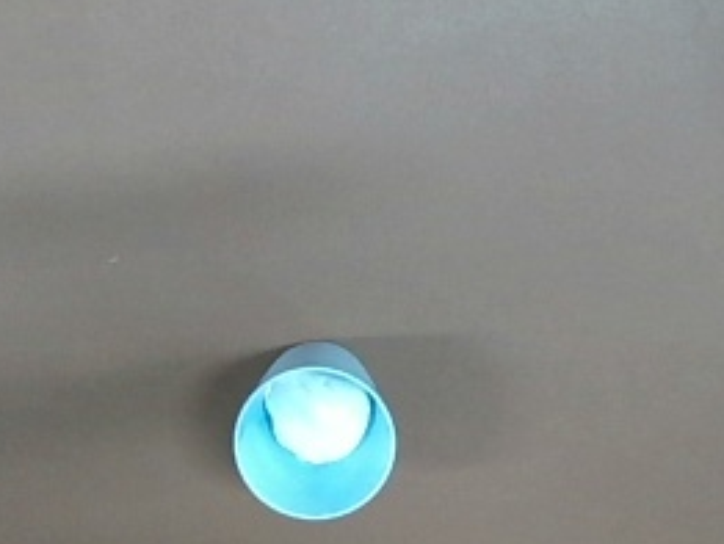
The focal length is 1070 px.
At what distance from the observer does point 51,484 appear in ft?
1.972

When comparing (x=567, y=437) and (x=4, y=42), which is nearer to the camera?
(x=4, y=42)

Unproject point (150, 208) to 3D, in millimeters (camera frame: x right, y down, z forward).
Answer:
(-113, -34, 570)

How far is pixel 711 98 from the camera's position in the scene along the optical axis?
56.1cm

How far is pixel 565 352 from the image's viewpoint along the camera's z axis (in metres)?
0.588

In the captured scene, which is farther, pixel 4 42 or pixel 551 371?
pixel 551 371

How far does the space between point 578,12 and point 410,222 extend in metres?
0.139

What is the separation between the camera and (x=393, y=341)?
1.924 ft

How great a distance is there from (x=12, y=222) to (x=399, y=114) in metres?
0.215

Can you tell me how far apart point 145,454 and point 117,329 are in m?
0.073

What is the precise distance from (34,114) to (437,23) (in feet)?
0.710

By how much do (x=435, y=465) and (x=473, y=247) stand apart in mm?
126

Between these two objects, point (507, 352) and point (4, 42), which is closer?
point (4, 42)

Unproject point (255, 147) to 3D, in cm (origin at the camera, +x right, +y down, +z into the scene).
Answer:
(-5.6, -6.6, 56.4)

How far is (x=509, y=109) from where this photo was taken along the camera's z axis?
0.561 meters

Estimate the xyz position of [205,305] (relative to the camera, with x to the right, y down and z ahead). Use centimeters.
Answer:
(-8.5, 1.8, 58.1)

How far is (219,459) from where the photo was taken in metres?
0.599

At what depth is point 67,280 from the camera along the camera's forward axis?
0.577 meters

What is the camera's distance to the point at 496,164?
56.7 centimetres

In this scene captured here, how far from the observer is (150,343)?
0.585 metres

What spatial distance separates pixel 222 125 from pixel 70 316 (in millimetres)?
134
